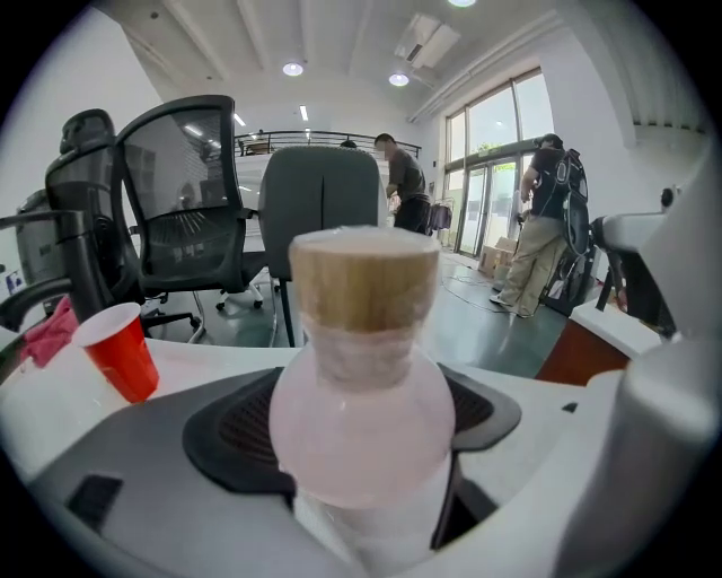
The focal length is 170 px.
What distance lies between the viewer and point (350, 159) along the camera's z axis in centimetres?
40.4

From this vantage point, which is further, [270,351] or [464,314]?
[464,314]

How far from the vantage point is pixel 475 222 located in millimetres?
3840

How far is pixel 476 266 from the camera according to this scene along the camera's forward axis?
307.7cm

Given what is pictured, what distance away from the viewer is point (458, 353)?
876mm

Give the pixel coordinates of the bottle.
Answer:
(363, 391)

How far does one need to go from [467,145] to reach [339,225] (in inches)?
225.78

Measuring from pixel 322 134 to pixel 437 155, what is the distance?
3781 mm

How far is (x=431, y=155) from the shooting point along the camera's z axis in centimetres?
462.1

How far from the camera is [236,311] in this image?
110.2 cm

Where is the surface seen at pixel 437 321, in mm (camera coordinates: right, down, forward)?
(600, 270, 1219)

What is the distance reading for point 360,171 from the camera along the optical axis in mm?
425

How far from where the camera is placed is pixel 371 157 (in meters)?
0.413

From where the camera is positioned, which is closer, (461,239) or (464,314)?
(464,314)

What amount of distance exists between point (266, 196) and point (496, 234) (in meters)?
4.525

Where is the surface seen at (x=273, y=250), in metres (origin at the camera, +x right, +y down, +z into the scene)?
(-0.277, -0.117, 0.514)

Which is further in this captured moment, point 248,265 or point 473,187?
point 473,187

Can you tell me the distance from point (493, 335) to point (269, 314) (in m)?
1.617
